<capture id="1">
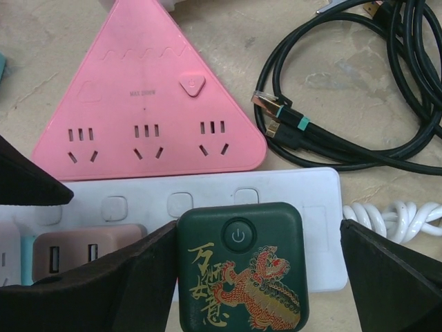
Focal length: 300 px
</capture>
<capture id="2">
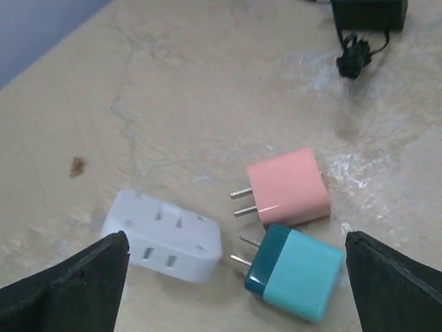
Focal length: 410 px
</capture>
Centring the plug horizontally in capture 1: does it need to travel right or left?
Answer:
right
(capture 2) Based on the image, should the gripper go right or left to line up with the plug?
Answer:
right
